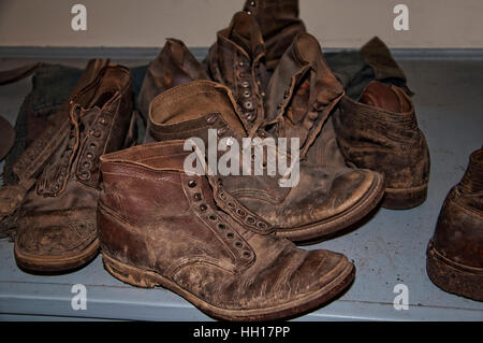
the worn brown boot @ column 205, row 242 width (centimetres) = 12.4
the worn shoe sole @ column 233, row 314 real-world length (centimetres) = 25.8
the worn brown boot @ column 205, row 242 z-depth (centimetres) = 83.1
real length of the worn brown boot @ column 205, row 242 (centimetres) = 27.7
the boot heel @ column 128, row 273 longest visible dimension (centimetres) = 6.9
